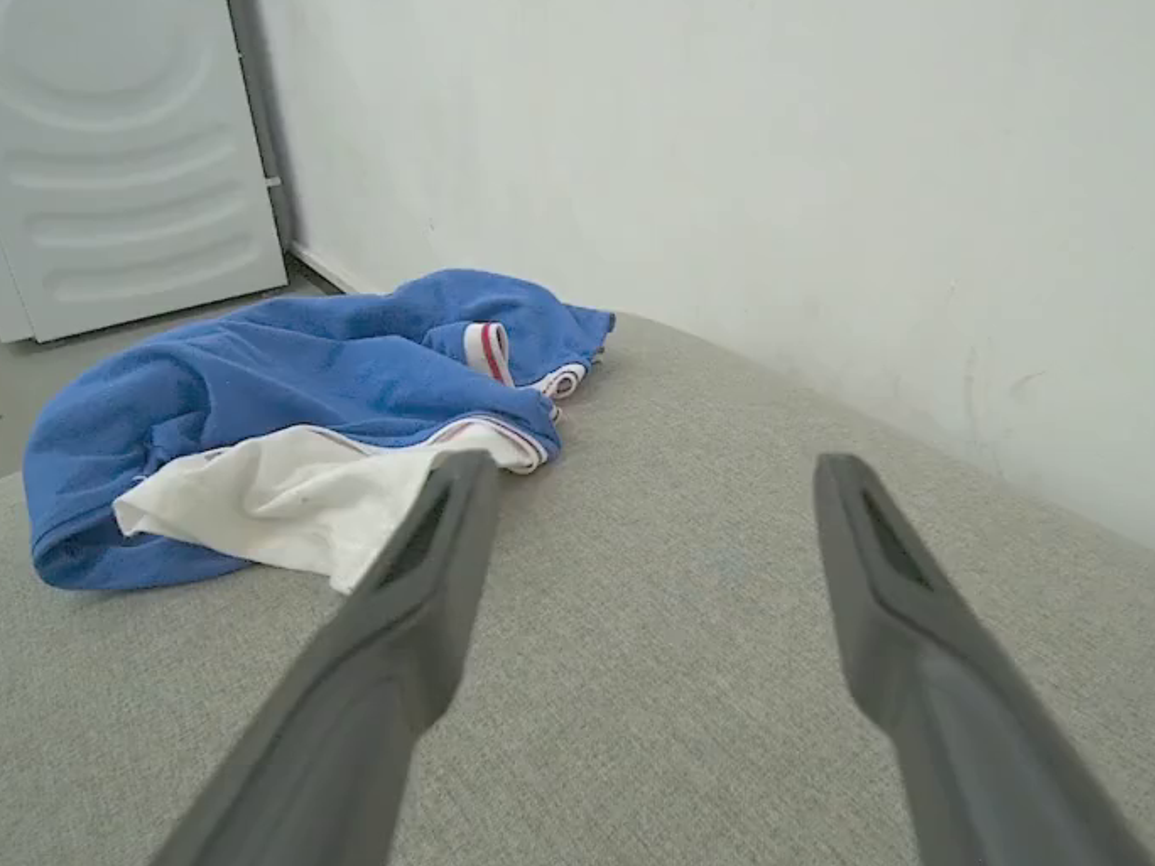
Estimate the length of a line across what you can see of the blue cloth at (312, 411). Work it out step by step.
Real size ≈ 29.5 cm
Opposite edges: (29, 512), (597, 310)
Size in the image = √((597 - 29)² + (512 - 310)²) = 603 px
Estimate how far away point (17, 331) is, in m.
1.357
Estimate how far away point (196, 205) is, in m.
1.444
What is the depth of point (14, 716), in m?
0.278
